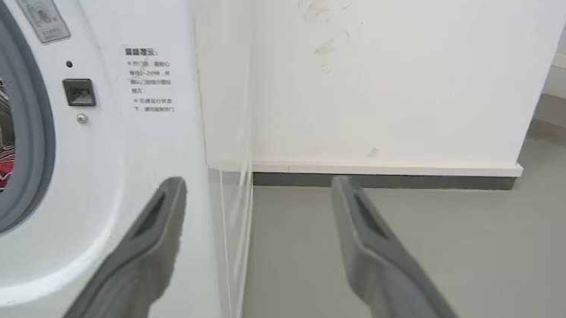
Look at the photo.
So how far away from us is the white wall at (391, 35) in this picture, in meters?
Roughly 0.835 m.
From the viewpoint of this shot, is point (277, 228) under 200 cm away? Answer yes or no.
Yes.
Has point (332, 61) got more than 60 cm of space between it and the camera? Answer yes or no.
Yes.
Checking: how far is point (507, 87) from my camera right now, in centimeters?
Roughly 89.4 cm.
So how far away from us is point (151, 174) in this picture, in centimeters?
Roughly 29.8 cm.
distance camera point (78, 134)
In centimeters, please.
Roughly 30.3 cm.
